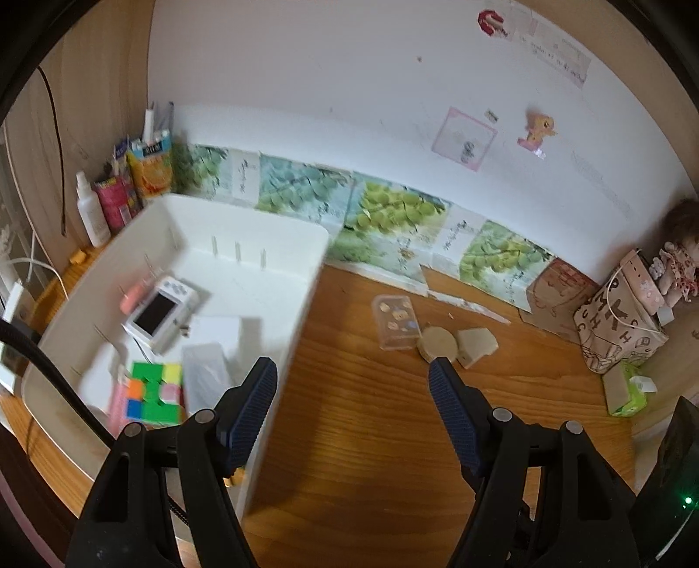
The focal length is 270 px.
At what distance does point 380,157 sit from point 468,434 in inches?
14.13

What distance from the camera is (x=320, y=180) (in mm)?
385

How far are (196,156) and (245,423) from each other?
485mm

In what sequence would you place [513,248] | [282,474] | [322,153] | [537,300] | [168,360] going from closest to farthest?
1. [282,474]
2. [168,360]
3. [322,153]
4. [513,248]
5. [537,300]

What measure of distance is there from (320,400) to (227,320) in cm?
12.4

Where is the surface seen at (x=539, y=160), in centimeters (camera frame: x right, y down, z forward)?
(26.8, -18.7, 27.6)

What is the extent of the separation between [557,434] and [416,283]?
13.09 inches

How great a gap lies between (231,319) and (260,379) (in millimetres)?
182

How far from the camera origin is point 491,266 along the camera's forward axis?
1.406ft

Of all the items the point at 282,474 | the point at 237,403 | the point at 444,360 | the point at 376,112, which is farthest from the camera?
the point at 376,112

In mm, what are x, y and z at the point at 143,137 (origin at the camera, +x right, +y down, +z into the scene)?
(-340, -254, 287)

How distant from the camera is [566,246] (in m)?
0.352

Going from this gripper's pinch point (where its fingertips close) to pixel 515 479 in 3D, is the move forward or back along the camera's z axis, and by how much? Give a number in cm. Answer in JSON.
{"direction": "back", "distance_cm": 8.5}

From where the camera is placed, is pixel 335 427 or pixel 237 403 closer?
pixel 237 403

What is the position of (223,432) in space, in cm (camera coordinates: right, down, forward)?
(-3.8, 4.2, 6.7)

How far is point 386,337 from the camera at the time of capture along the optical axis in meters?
0.289

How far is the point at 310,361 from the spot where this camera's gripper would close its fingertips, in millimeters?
159

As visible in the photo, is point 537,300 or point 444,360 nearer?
point 444,360

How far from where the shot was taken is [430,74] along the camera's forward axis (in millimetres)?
242

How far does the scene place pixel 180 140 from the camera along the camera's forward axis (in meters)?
0.361

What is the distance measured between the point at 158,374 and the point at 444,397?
0.710 ft

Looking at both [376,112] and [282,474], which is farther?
[376,112]

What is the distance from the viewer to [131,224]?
0.234 m

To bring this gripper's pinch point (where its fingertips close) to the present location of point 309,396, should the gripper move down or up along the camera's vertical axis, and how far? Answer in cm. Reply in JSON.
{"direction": "down", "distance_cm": 6.9}

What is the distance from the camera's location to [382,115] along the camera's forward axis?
0.979 feet

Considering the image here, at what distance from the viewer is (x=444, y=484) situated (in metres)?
0.214

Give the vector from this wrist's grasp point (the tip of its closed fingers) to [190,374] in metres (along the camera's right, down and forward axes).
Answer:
(-0.112, 0.023, 0.027)
